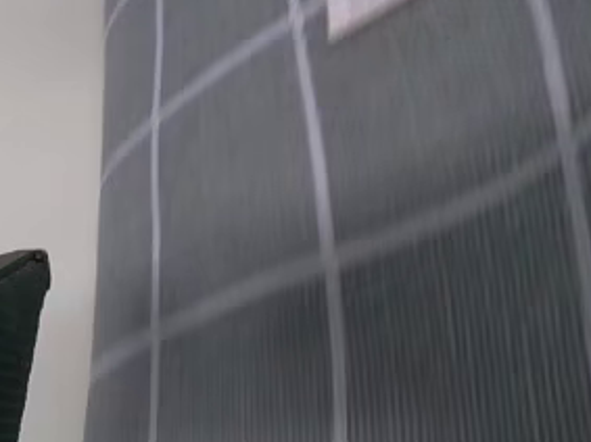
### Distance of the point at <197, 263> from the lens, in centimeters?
13.5

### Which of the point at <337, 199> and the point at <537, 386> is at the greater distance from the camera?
point at <337, 199>

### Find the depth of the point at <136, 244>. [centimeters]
14.7

